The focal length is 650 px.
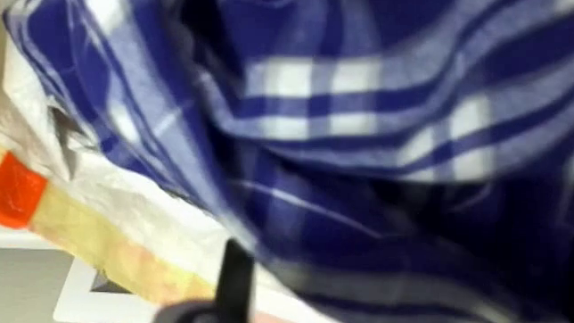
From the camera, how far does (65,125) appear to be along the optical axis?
322mm

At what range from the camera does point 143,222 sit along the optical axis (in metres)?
0.381

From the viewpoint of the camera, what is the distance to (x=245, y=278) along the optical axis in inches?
5.35

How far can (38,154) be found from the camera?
34.0 centimetres

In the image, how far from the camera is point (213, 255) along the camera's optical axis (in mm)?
401

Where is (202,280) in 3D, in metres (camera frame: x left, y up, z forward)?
(0.054, -0.076, 0.412)

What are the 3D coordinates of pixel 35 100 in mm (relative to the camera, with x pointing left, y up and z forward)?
(120, 29, 314)

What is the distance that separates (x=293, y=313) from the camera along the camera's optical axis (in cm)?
42.4

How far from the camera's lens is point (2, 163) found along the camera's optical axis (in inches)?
13.00

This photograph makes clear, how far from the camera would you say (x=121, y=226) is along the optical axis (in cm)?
37.8

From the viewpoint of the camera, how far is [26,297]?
0.909 meters
